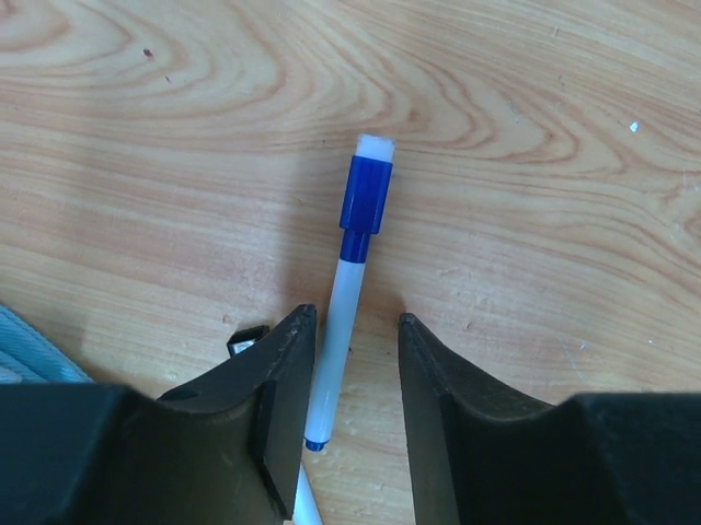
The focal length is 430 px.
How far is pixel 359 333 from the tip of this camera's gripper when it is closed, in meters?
0.007

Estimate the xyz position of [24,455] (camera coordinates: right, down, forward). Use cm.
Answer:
(-2.5, 1.4, 3.2)

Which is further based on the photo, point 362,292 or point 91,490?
point 362,292

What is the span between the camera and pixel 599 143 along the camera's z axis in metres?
0.143

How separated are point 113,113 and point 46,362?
0.287ft

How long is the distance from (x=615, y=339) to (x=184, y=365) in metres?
0.158

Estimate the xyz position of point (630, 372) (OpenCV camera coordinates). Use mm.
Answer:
(103, 40, 159)

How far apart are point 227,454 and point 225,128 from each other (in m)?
0.112

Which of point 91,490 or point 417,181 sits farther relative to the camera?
point 417,181

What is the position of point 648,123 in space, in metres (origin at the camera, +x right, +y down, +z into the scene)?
(0.098, -0.048, 0.142)

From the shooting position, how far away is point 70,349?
15.2cm

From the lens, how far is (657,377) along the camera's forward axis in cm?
16.0

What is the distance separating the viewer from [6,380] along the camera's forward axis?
0.415 feet

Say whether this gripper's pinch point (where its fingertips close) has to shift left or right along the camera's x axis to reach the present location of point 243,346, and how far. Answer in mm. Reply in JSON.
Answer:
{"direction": "left", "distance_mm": 37}

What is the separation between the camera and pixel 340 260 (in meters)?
0.140

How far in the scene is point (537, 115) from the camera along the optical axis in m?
0.141

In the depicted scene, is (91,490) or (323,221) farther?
(323,221)

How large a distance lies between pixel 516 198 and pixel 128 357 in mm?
148

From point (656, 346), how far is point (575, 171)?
0.074 m

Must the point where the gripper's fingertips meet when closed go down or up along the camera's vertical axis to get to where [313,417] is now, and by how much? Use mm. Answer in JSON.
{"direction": "down", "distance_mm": 35}

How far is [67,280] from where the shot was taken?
148 millimetres

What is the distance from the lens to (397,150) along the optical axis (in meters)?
0.142

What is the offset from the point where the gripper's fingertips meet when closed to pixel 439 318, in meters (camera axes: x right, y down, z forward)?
(0.030, 0.000, 0.004)

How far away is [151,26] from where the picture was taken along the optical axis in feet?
0.438

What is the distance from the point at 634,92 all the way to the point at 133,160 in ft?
0.551
